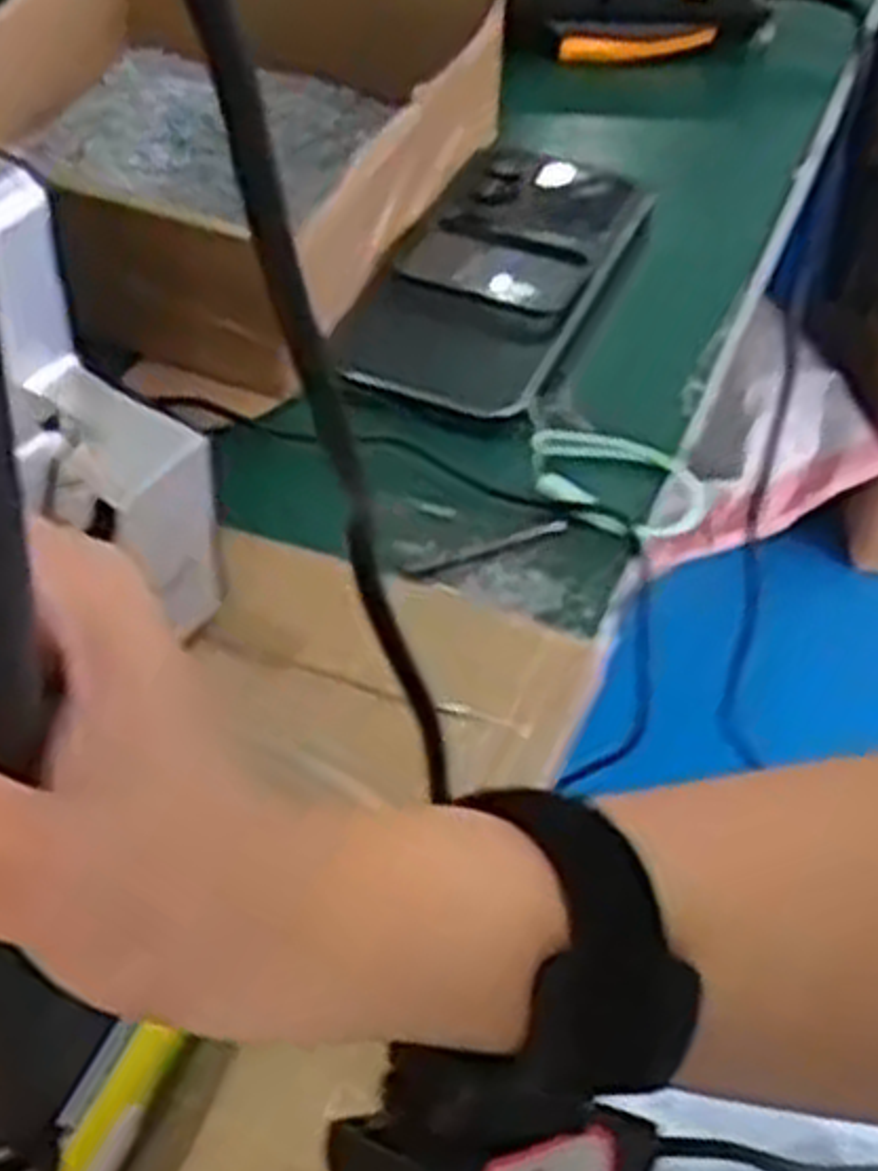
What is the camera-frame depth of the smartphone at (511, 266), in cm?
62.7
